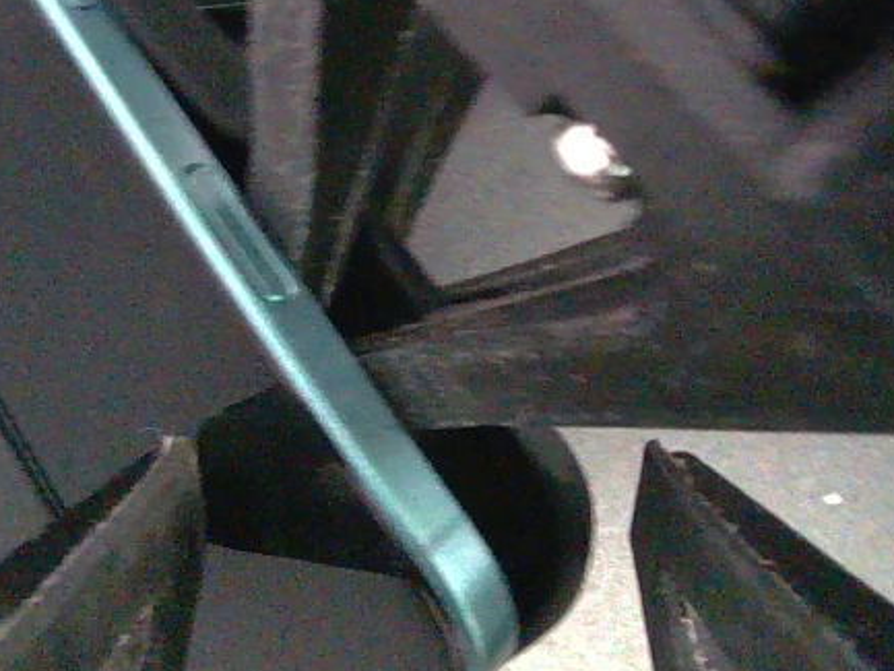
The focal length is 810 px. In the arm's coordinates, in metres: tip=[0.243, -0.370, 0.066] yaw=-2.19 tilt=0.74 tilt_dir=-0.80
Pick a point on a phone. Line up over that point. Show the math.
Phone: pixel (91, 261)
Going straight down, the gripper lands at: (417, 494)
Error right in the image ≈ -0.041 m
Error up in the image ≈ 0.028 m
Image right, in the arm's axes = (cos(yaw), sin(yaw)) = (cos(-2.19), sin(-2.19)) = (-0.580, -0.814)
Image up, in the arm's axes = (-sin(yaw), cos(yaw)) = (0.814, -0.580)
Move = error right * image right + error up * image up = -0.041 * (-0.580, -0.814) + 0.028 * (0.814, -0.580) = (0.047, 0.017) m
Goal = tip + move = (0.243, -0.370) + (0.047, 0.017) = (0.290, -0.353) m
Length of the move = sqrt(0.047^2 + 0.017^2) = 0.050 m
Already lined up (within 0.02 m)? 0.050 >= 0.02, so no
